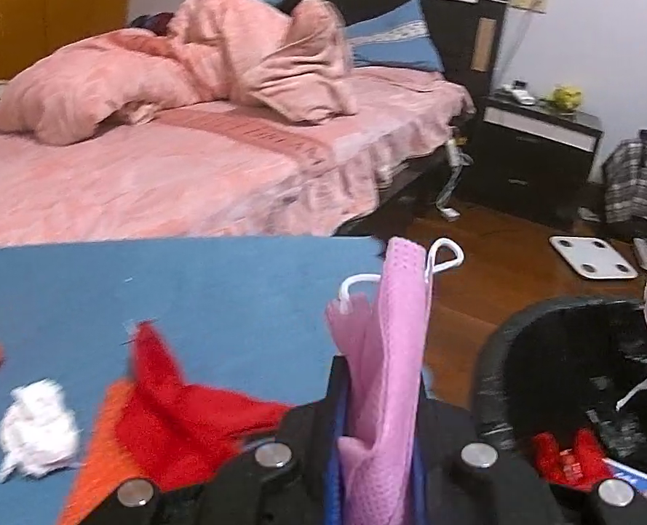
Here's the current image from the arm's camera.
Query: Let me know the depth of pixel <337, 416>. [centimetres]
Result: Approximately 9.0 centimetres
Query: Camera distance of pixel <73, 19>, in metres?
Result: Approximately 2.561 metres
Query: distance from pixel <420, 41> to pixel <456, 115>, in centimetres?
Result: Approximately 38.1 centimetres
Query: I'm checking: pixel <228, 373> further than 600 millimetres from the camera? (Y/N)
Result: N
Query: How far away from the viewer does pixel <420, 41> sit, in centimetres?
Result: Approximately 176.9 centimetres
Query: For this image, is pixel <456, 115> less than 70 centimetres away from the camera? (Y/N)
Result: N
